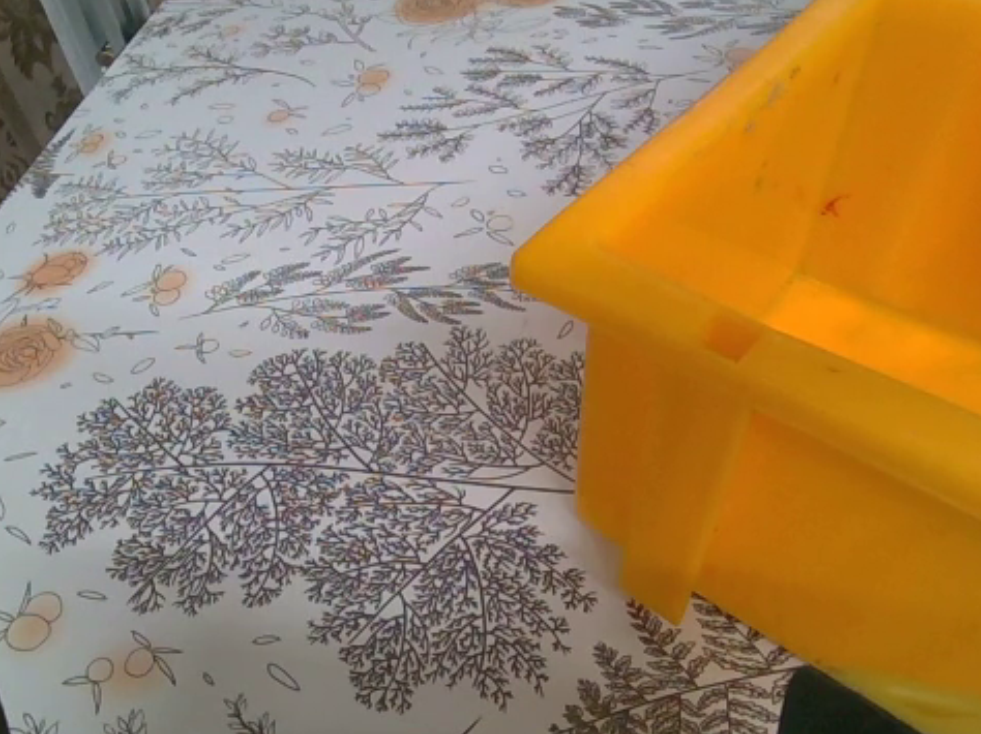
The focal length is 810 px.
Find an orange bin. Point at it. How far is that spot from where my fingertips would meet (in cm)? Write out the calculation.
Where the fingertips would meet: at (392, 709), depth ≈ 9.4 cm
Orange bin: at (795, 278), depth ≈ 21.4 cm
Ahead = object depth - fingertip depth = 21.4 - 9.4 = 12.0 cm
Right of the fingertips ≈ 11.0 cm
Down from the fingertips ≈ -7.1 cm
Straight-line distance = √(ahead² + right² + down²) = √(12.0² + 11.0² + (-7.1)²) = 17.8 cm
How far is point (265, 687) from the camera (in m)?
0.169
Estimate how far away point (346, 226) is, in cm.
26.6
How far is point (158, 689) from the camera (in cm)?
17.2
